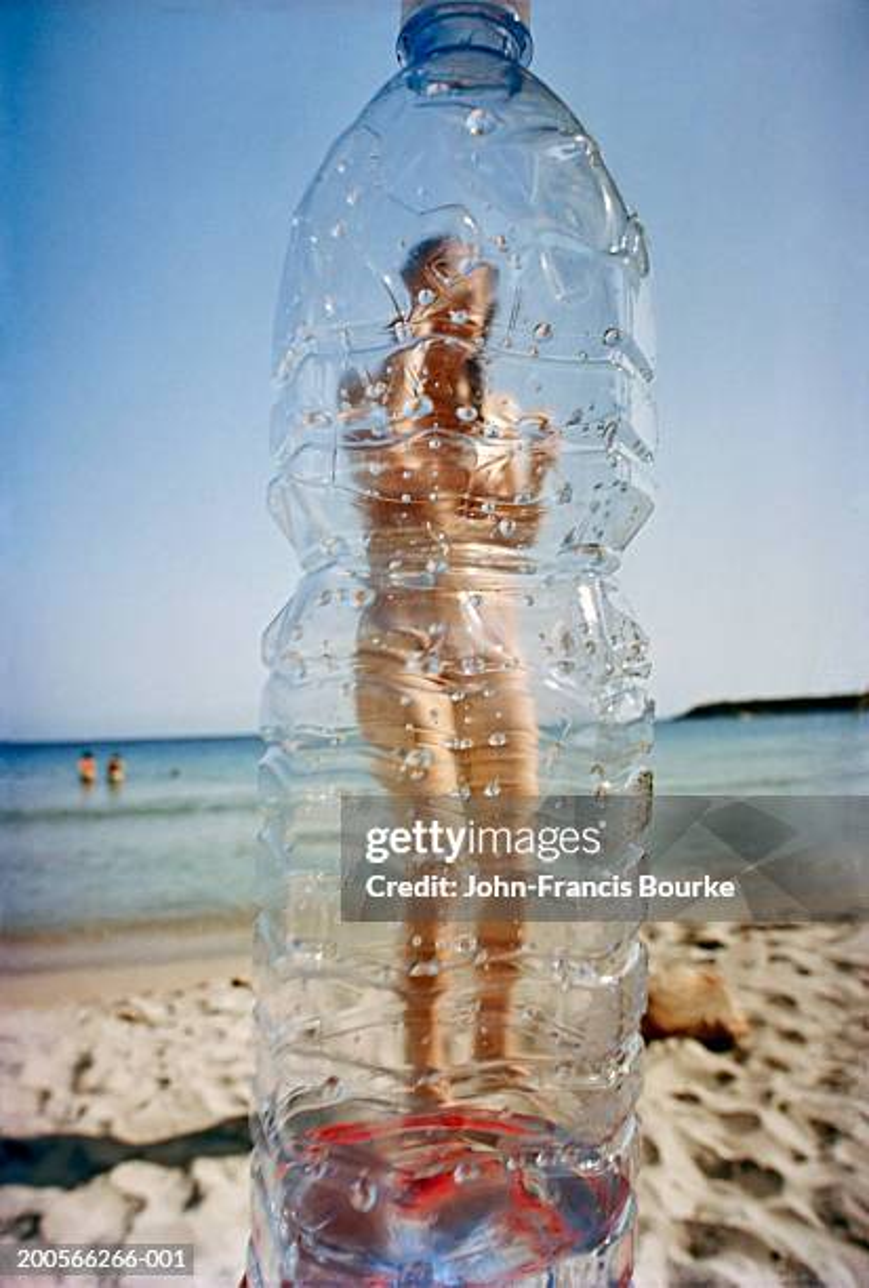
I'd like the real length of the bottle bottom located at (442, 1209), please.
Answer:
It comes to about 0.085 m.
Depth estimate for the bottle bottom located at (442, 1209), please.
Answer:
Roughly 0.282 m from the viewpoint.
